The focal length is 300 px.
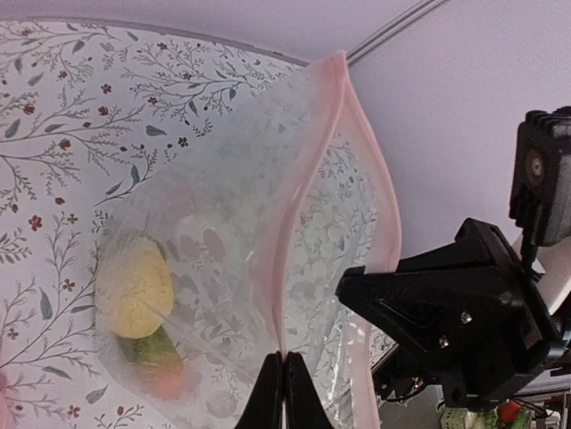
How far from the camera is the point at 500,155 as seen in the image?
1.839ft

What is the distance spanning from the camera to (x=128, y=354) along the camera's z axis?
281 mm

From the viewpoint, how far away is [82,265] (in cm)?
28.6

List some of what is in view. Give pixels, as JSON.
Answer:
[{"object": "pinkish zipper", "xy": [303, 179]}]

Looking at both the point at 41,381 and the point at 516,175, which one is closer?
the point at 516,175

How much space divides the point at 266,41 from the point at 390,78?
1.131 feet

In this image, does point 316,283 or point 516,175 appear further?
point 316,283

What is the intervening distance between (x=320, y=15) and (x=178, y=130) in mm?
434

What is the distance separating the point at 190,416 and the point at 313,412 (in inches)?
12.79

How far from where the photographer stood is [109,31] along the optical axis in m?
0.38

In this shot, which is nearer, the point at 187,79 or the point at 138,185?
the point at 138,185

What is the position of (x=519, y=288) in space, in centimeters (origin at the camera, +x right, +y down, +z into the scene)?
(11.9, 3.9, 11.7)

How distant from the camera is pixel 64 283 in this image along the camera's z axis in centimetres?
26.7

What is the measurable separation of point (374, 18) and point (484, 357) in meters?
0.78

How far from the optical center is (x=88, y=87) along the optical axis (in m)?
0.34

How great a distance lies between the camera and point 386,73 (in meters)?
0.74

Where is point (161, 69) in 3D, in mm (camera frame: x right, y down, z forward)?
(-197, -230, 434)

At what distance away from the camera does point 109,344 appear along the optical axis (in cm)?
27.6
